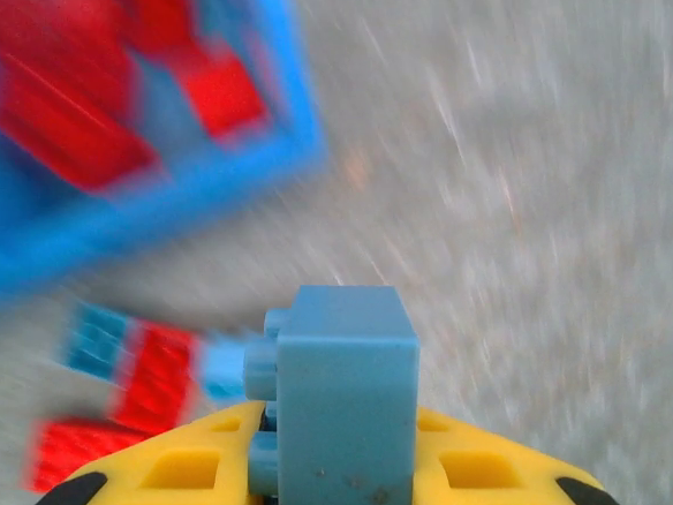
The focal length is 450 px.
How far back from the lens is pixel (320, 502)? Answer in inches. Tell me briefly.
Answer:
That's 2.5 inches.
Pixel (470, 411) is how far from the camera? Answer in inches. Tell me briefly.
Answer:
It's roughly 9.5 inches from the lens.
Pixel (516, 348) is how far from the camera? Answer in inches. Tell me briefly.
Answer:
9.8 inches.
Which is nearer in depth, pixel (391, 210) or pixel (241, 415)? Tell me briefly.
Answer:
It's pixel (241, 415).
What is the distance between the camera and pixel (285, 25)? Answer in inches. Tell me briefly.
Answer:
Approximately 6.4 inches.
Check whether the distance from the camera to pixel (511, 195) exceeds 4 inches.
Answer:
Yes.
